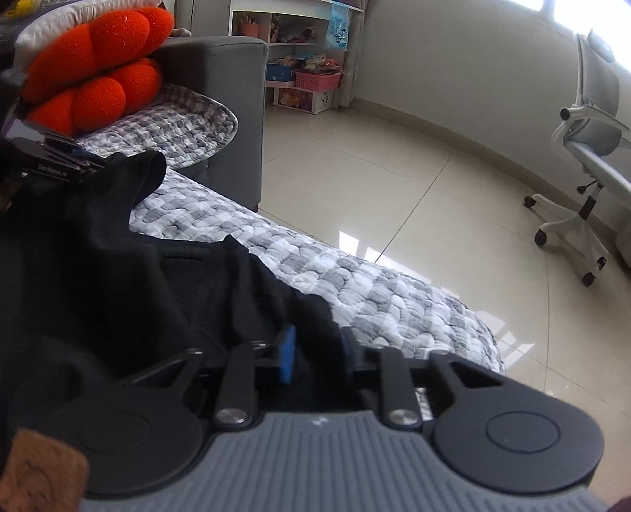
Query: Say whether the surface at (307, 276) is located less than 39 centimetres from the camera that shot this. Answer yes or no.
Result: Yes
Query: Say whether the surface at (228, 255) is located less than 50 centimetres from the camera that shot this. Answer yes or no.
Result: Yes
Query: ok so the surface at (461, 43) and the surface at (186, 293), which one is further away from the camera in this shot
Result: surface at (461, 43)
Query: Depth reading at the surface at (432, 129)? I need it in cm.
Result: 168.7
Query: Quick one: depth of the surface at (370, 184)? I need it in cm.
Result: 115.3
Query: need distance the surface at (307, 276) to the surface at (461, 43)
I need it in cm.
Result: 189.1
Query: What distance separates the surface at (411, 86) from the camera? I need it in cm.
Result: 159.6
